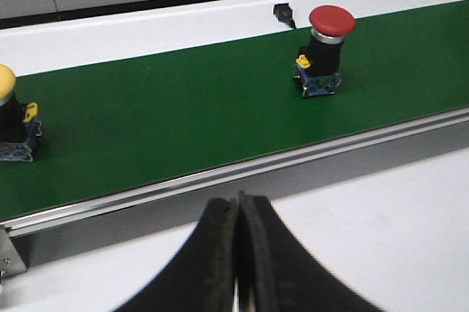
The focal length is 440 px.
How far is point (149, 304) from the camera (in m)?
0.069
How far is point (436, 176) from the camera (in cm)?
43.7
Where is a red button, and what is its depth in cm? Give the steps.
Pixel: (330, 20)
Opposite edges: (310, 21), (355, 21)
Size in pixels = 355 - 310 = 45 px
True size ≈ 3.7 cm
Distance from the camera = focal length * true size / size in pixels = 440 * 3.7 / 45 = 36.2 cm
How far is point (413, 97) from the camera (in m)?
0.411
